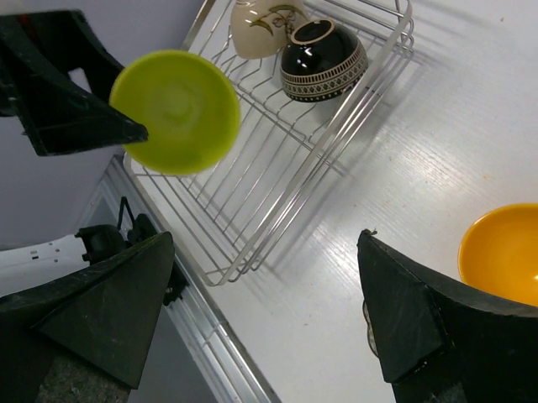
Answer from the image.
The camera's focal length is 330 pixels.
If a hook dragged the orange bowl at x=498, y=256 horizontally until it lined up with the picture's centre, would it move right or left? left
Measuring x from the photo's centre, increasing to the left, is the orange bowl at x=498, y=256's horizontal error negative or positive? negative
